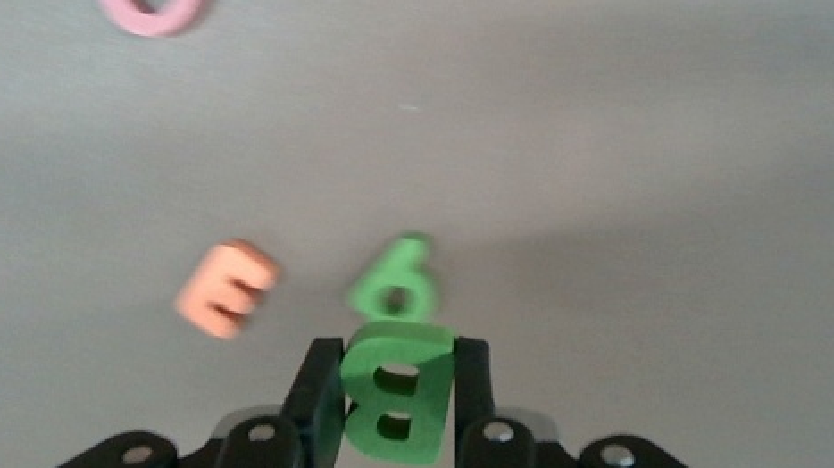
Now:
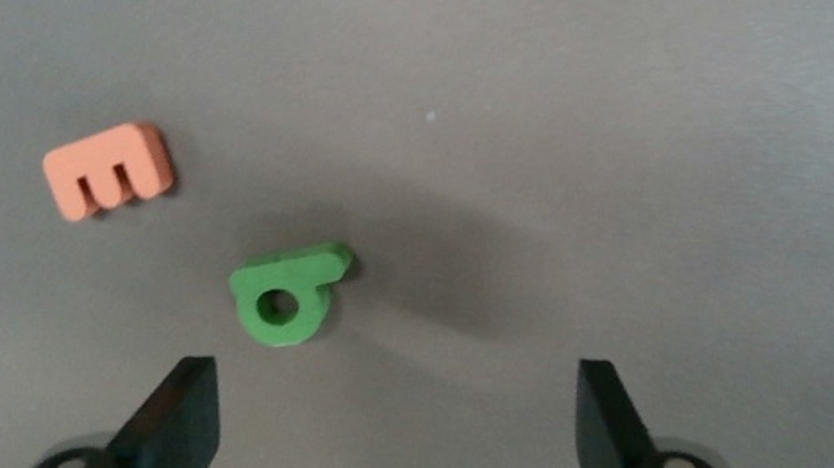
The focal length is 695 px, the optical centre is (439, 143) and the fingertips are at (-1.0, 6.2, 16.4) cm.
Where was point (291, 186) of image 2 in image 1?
[352, 215]
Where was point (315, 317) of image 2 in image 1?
[426, 290]
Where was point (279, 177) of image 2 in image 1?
[340, 215]
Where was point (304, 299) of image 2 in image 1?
[411, 283]
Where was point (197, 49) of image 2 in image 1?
[232, 168]
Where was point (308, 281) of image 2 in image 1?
[404, 269]
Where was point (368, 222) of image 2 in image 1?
[418, 205]
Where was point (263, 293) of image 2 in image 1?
[380, 298]
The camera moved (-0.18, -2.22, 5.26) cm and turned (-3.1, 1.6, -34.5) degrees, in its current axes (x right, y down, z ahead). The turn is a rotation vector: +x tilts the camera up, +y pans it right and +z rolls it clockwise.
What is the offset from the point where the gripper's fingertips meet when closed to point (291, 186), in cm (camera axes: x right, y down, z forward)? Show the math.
Match in image 1: (352, 215)
Lens distortion: small
Corrected for the turn = (352, 215) rotated by (3.1, -1.6, 34.5) degrees = (319, 112)
Shift in y = 112 - 186 = -74 px
Pixels from centre = 112 - 143 = -31 px
Depth = (focal length * move down - pixels from centre * move ahead) / shift = (695 * (-2.22) - (-31) * 5.26) / (-74) = (-1542.9 - (-163.06)) / (-74) = -1379.84 / (-74) = 18.6 cm
Right of the camera = (x - centre x) * depth / focal length = (291 - 439) * 18.6 / 695 = -4.0 cm
Down from the camera = (y - centre y) * depth / focal length = (186 - 143) * 18.6 / 695 = 1.2 cm
Offset = (right, down, depth) - fingertips = (-4.0, 1.2, 18.6) - (-1.0, 6.2, 16.4) = (-3.0, -5.0, 2.2) cm
Between the fingers? no
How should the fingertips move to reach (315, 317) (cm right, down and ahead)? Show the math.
Match in image 1: (426, 290)
Lens distortion: small
Corrected for the turn = (426, 290) rotated by (3.1, -1.6, 34.5) degrees = (338, 215)
Shift in y = 215 - 317 = -102 px
Pixels from centre = 215 - 143 = 72 px
Depth = (focal length * move down - pixels from centre * move ahead) / shift = (695 * (-2.22) - 72 * 5.26) / (-102) = (-1542.9 - 378.72) / (-102) = -1921.62 / (-102) = 18.8 cm
Right of the camera = (x - centre x) * depth / focal length = (315 - 439) * 18.8 / 695 = -3.4 cm
Down from the camera = (y - centre y) * depth / focal length = (317 - 143) * 18.8 / 695 = 4.7 cm
Offset = (right, down, depth) - fingertips = (-3.4, 4.7, 18.8) - (-1.0, 6.2, 16.4) = (-2.4, -1.5, 2.4) cm
Between the fingers? no
